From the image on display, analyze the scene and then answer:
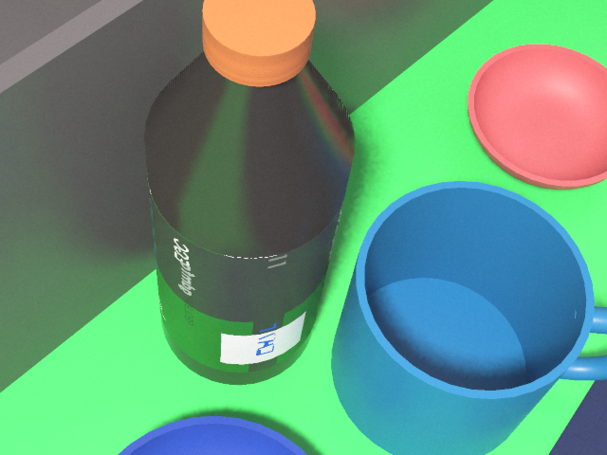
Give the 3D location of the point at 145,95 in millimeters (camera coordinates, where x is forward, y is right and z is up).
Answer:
(332, -53, 44)

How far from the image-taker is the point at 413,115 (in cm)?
49.3

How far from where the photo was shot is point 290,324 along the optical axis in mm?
377

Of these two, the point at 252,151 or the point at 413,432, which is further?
the point at 413,432

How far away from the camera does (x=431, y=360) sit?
426 millimetres

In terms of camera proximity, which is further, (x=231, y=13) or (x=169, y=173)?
(x=169, y=173)

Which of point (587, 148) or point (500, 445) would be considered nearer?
point (500, 445)

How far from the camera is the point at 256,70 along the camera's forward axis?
0.863 ft

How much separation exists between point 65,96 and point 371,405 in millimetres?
168

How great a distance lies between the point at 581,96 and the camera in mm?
497

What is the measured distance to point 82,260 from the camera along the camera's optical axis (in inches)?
14.97

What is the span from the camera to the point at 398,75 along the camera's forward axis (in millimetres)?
504

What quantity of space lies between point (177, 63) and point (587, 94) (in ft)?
0.80

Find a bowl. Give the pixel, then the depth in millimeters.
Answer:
(542, 116), 495 millimeters

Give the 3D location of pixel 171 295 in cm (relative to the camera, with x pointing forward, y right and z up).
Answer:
(36.9, -4.9, -2.5)

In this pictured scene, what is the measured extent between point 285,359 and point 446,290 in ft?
0.27

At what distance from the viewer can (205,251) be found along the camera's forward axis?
0.32 m

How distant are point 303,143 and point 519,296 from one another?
0.17m
